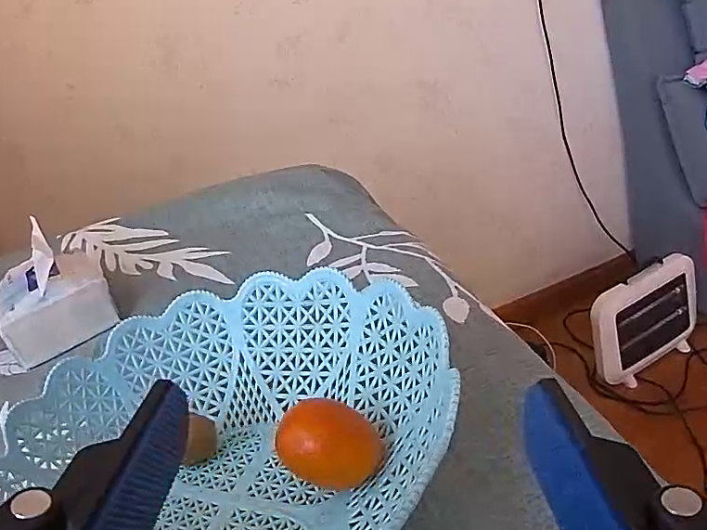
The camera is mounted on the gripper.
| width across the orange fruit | 4.2 cm |
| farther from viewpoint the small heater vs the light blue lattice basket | The small heater |
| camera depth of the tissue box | 38.5 cm |
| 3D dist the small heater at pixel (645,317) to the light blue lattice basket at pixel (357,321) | 112.9 cm |
